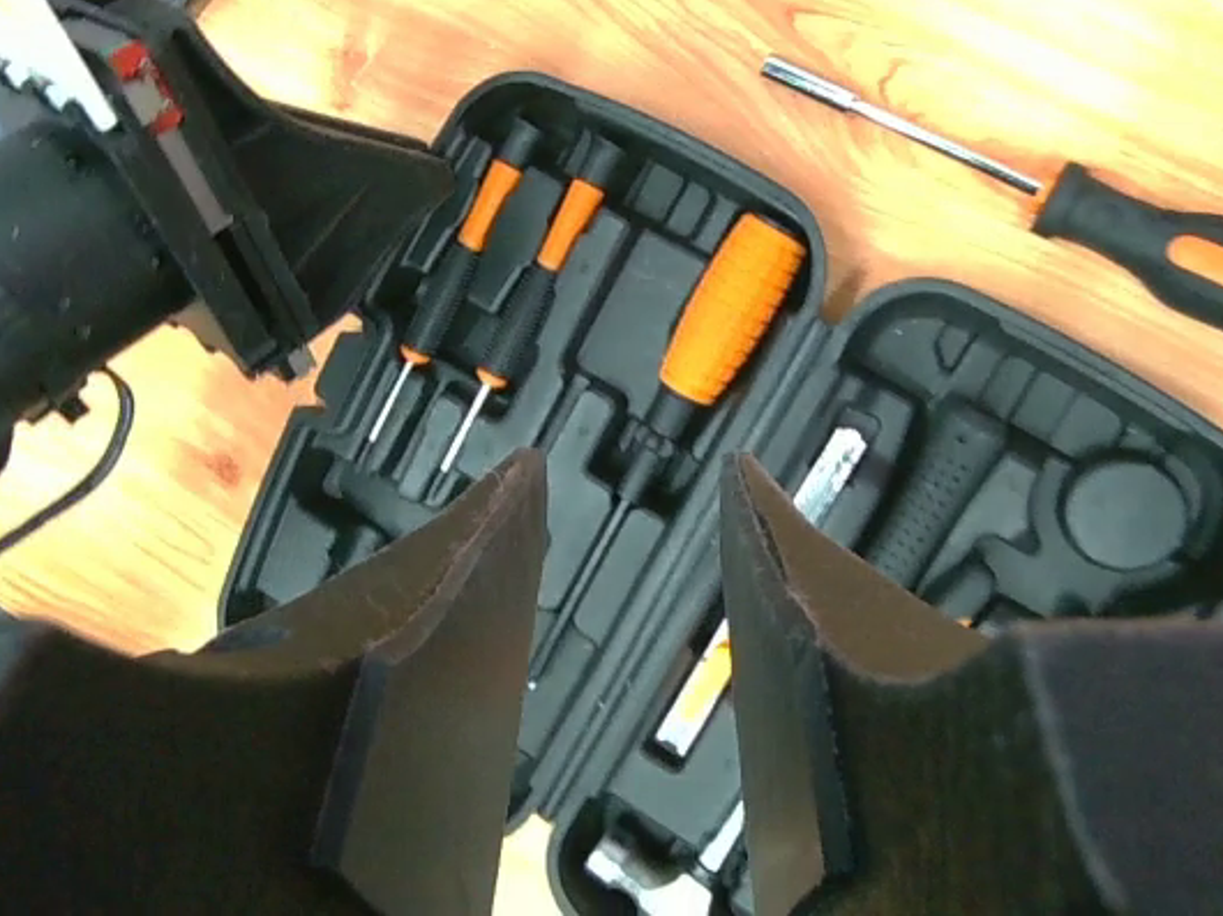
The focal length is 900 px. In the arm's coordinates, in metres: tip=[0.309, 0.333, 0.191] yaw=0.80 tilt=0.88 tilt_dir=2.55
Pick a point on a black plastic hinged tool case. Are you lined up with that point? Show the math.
Black plastic hinged tool case: at (1032, 483)
Going straight down, the gripper lands at: (743, 413)
Error right in the image ≈ 0.091 m
Error up in the image ≈ -0.022 m
Image right, in the arm's axes = (cos(yaw), sin(yaw)) = (cos(0.80), sin(0.80)) = (0.697, 0.717)
Image up, in the arm's axes = (-sin(yaw), cos(yaw)) = (-0.717, 0.697)
Move = error right × image right + error up × image up = 0.091 × (0.697, 0.717) + (-0.022) × (-0.717, 0.697) = (0.079, 0.050) m
New position = tip + move = (0.309, 0.333) + (0.079, 0.050) = (0.388, 0.383) m
Distance to move = √(0.079² + 0.050²) = 0.093 m
Lined up (within 0.02 m)? 0.093 ≥ 0.02, so no
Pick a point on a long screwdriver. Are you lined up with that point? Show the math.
Long screwdriver: at (520, 328)
Going straight down, the gripper lands at: (743, 413)
Error right in the image ≈ -0.077 m
Error up in the image ≈ 0.028 m
Image right, in the arm's axes = (cos(yaw), sin(yaw)) = (cos(0.80), sin(0.80)) = (0.697, 0.717)
Image up, in the arm's axes = (-sin(yaw), cos(yaw)) = (-0.717, 0.697)
Move = error right × image right + error up × image up = -0.077 × (0.697, 0.717) + 0.028 × (-0.717, 0.697) = (-0.074, -0.036) m
New position = tip + move = (0.309, 0.333) + (-0.074, -0.036) = (0.235, 0.297) m
Distance to move = √((-0.074)² + (-0.036)²) = 0.082 m
Lined up (within 0.02 m)? 0.082 ≥ 0.02, so no
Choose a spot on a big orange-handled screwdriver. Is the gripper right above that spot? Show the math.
Big orange-handled screwdriver: at (734, 303)
Going straight down, the gripper lands at: (743, 413)
Error right in the image ≈ -0.002 m
Error up in the image ≈ 0.035 m
Image right, in the arm's axes = (cos(yaw), sin(yaw)) = (cos(0.80), sin(0.80)) = (0.697, 0.717)
Image up, in the arm's axes = (-sin(yaw), cos(yaw)) = (-0.717, 0.697)
Move = error right × image right + error up × image up = -0.002 × (0.697, 0.717) + 0.035 × (-0.717, 0.697) = (-0.026, 0.023) m
New position = tip + move = (0.309, 0.333) + (-0.026, 0.023) = (0.283, 0.356) m
Distance to move = √((-0.026)² + 0.023²) = 0.035 m
Lined up (within 0.02 m)? 0.035 ≥ 0.02, so no
